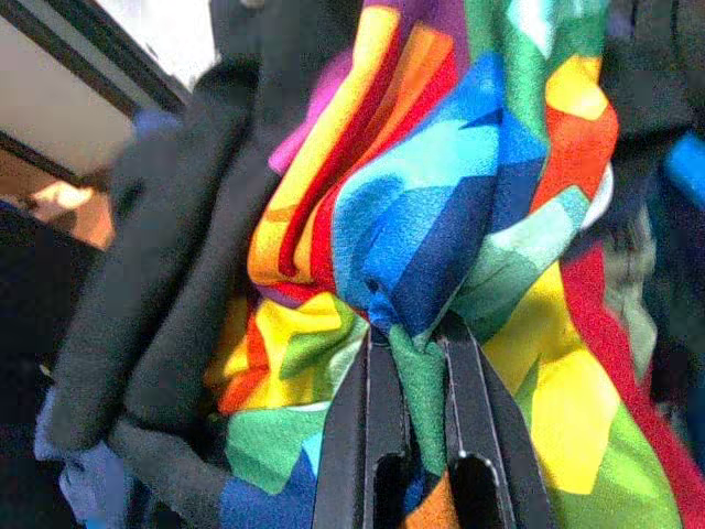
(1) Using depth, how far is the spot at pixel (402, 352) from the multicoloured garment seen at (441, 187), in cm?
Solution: About 3.1 cm.
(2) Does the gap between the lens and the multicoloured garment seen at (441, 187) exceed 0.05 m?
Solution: yes
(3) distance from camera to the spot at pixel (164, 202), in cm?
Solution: It's roughly 12.8 cm from the lens.
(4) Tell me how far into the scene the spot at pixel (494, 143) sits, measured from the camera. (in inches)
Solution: Around 3.7 in.
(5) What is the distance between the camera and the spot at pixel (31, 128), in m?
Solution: It's 0.874 m away.
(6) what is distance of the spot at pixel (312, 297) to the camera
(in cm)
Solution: Close to 12.4 cm.
